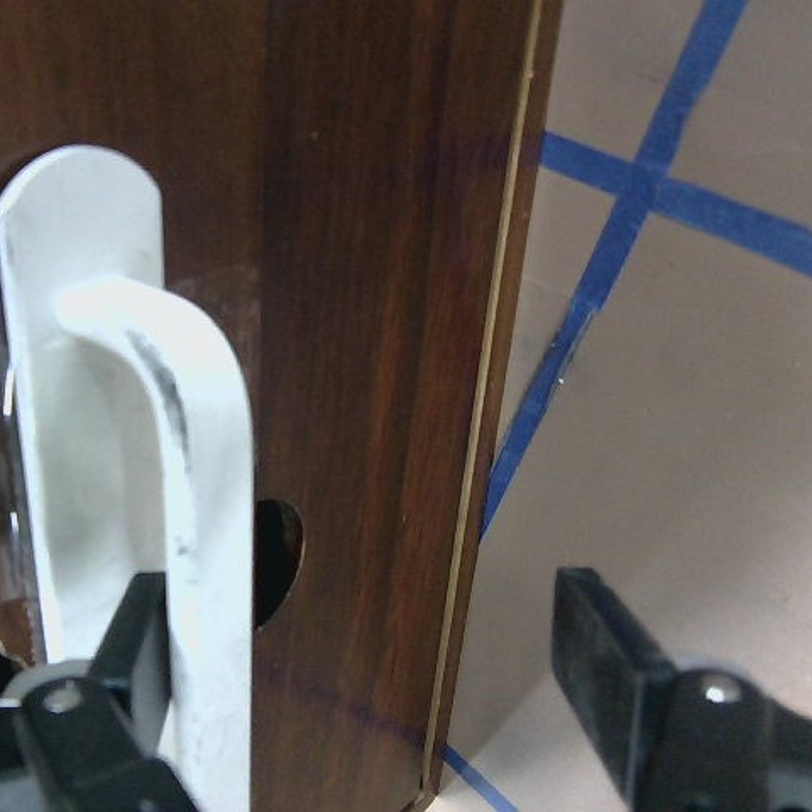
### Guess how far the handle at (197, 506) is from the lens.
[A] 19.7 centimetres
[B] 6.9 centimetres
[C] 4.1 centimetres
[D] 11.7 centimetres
[D] 11.7 centimetres

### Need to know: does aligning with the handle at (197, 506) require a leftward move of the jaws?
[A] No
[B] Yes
[B] Yes

